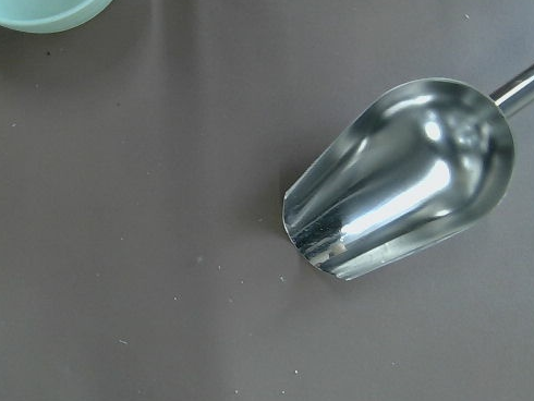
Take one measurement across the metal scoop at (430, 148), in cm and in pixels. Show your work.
Actual span ≈ 9.7 cm
Endpoints: (402, 85), (467, 228)
Span in pixels = sqrt((467 - 402)^2 + (228 - 85)^2) = 157 px
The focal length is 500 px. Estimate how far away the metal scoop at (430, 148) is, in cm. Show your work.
Depth = focal length * actual span / span in pixels = 500 * 9.7 / 157 = 30.9 cm
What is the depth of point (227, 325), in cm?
34.6
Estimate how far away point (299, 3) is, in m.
0.362
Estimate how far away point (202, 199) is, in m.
0.354
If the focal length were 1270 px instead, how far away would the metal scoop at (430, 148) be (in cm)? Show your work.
Depth = focal length * actual span / span in pixels = 1270 * 9.7 / 157 = 78.5 cm
